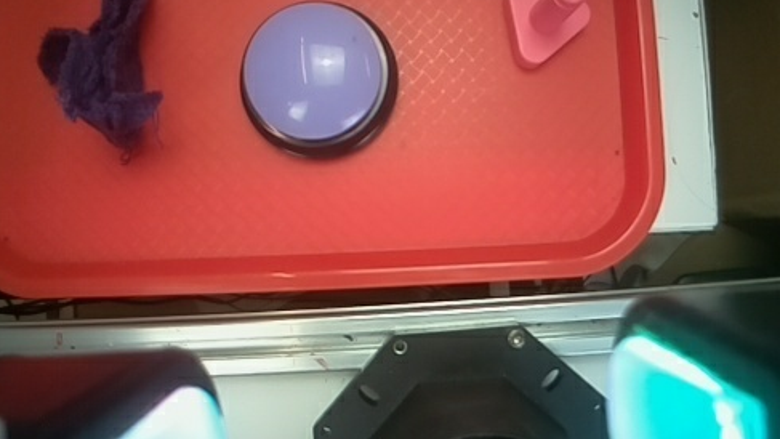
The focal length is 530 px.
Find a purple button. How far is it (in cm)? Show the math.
Position in the image: (321, 76)
Edge pixels: (242, 76), (388, 76)
Apparent size = 388 - 242 = 146 px
Physical size ≈ 7.5 cm
Distance = focal length × physical size / apparent size = 530 × 7.5 / 146 = 27.2 cm
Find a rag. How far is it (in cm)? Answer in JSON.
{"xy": [101, 66], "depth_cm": 25.4}
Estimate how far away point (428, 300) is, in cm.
29.5
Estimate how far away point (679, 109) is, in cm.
31.5
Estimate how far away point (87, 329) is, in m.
0.282
